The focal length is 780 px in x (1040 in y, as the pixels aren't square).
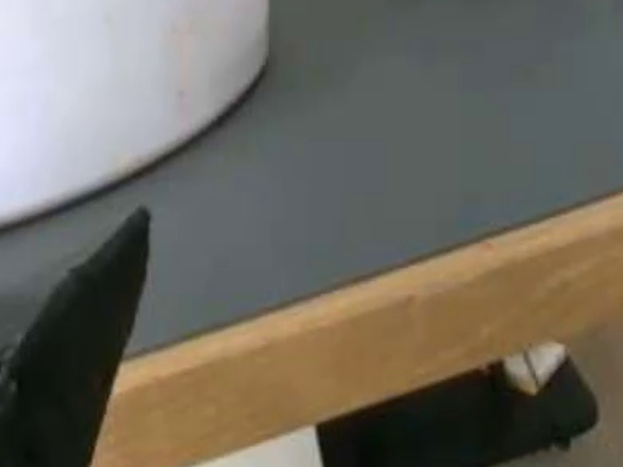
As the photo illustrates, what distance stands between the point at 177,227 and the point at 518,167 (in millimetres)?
104

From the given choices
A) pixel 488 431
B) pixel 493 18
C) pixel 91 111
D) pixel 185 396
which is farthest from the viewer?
pixel 488 431

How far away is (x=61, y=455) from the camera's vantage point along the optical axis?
0.10 metres

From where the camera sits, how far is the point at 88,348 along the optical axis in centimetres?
11.2

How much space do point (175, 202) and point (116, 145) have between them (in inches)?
0.89

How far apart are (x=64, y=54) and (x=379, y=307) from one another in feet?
0.36

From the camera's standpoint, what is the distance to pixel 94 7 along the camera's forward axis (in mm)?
233

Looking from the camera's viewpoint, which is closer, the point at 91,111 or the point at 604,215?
the point at 604,215

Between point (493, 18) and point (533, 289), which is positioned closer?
point (533, 289)

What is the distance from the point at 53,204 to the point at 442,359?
12.9cm

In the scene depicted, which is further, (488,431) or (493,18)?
(488,431)

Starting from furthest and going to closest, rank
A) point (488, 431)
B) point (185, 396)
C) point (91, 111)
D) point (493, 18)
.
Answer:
point (488, 431)
point (493, 18)
point (91, 111)
point (185, 396)

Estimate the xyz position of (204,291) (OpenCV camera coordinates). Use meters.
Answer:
(-0.028, 0.012, 0.214)

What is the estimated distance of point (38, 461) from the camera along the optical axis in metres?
0.10

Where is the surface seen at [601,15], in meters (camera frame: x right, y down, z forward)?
(0.117, -0.066, 0.305)

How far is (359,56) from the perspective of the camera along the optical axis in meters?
0.32

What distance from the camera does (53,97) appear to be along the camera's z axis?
0.779 feet

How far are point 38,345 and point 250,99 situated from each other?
21.6 centimetres

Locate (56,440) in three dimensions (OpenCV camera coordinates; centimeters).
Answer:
(-3.2, 2.0, 10.2)

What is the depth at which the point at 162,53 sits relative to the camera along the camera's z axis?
25.3 centimetres

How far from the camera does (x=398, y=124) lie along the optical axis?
0.27 metres

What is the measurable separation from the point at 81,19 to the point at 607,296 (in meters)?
0.16

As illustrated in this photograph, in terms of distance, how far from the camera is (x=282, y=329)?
197mm
